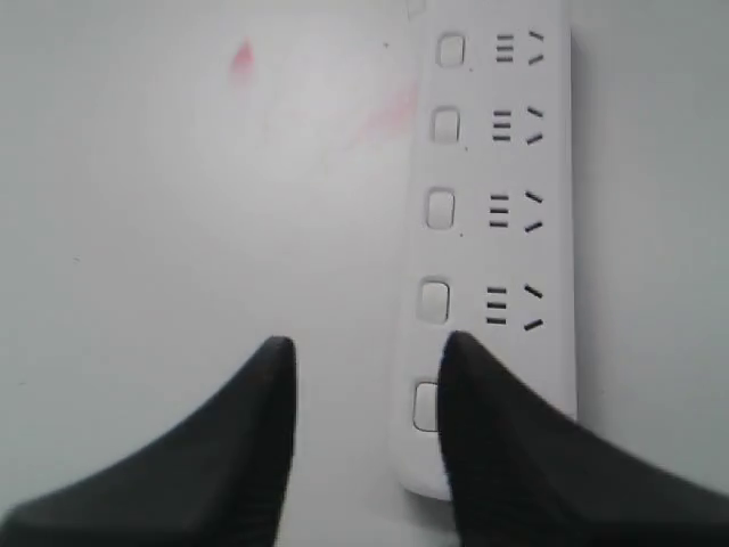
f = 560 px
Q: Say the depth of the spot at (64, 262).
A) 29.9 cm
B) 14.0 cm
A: A) 29.9 cm
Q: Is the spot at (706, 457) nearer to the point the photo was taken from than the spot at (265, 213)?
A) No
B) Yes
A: B) Yes
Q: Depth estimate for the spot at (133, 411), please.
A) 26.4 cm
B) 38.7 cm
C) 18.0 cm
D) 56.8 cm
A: A) 26.4 cm
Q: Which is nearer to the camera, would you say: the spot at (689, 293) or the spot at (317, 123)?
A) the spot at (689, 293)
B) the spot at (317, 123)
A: A) the spot at (689, 293)
